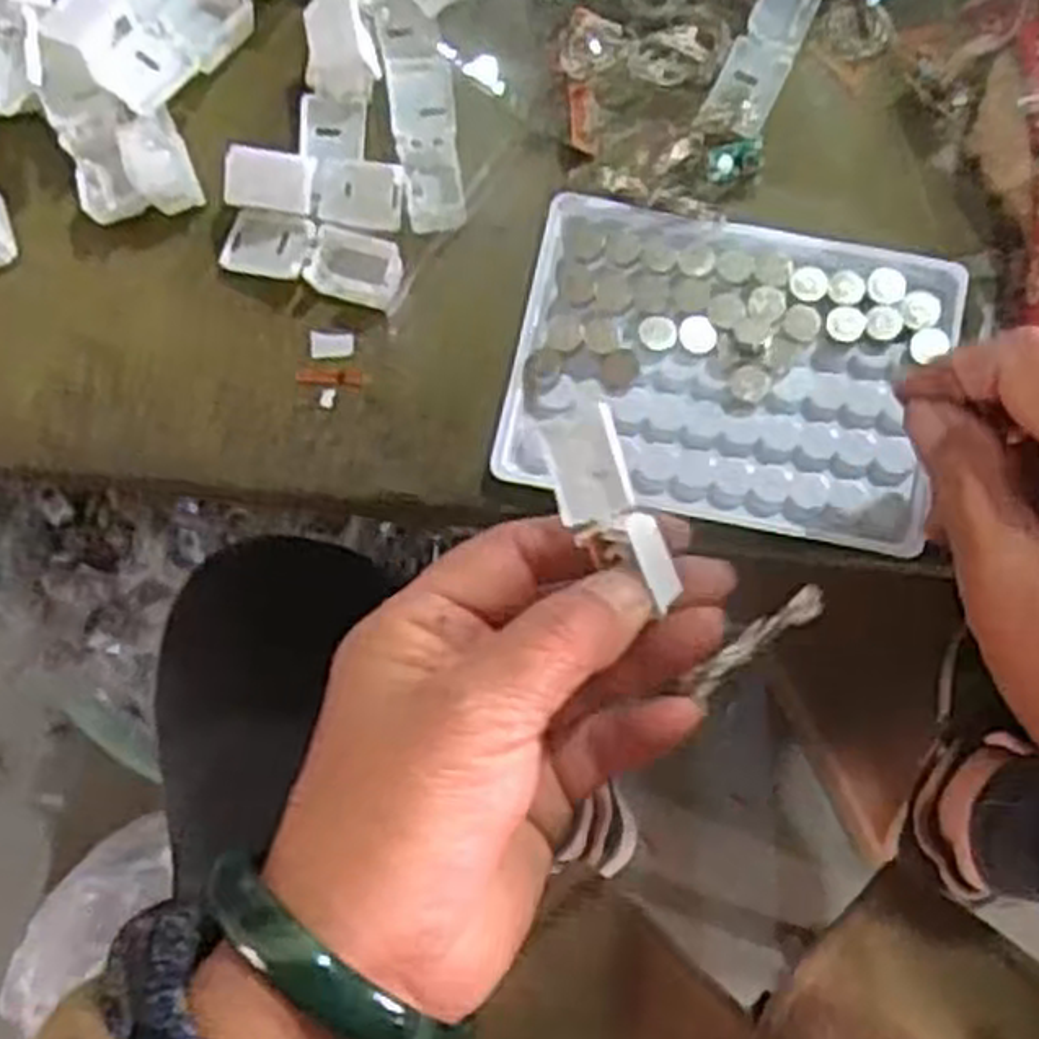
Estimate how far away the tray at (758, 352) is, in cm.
34.8
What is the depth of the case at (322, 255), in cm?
35.2
